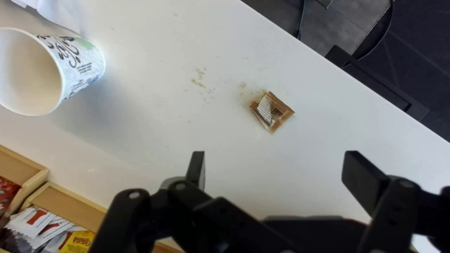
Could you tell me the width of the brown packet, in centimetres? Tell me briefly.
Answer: Something like 4.8 centimeters.
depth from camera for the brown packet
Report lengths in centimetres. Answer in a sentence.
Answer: I'd say 36.6 centimeters.
